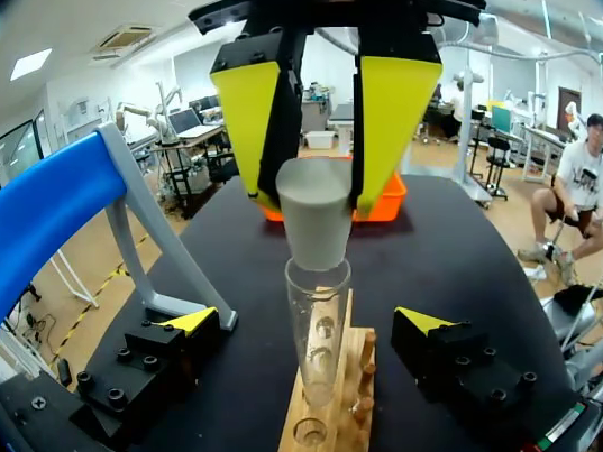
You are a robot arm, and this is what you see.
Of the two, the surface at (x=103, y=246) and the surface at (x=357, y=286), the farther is the surface at (x=103, y=246).
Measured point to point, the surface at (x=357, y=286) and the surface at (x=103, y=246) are 267 centimeters apart.
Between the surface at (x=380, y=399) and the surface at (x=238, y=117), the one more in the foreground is the surface at (x=238, y=117).
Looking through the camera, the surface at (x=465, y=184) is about 199 centimeters away.
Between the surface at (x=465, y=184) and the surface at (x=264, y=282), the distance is 243 centimeters.
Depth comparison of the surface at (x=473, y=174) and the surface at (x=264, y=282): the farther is the surface at (x=473, y=174).
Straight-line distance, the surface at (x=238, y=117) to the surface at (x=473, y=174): 324 centimeters.
